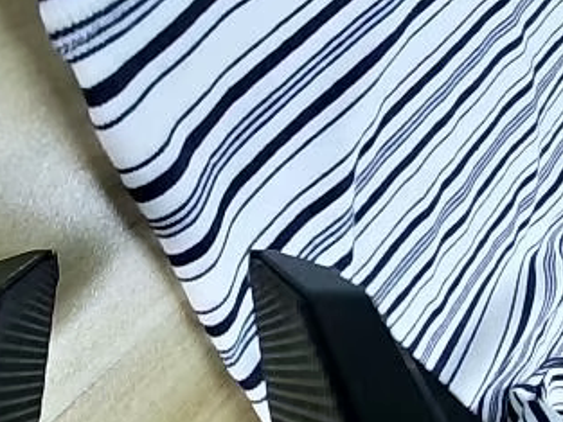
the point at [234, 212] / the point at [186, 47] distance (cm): 3.9
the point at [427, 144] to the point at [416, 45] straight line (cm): 3.2
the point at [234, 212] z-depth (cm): 12.7
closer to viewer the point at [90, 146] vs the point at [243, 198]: point at [90, 146]
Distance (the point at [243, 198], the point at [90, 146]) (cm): 4.0
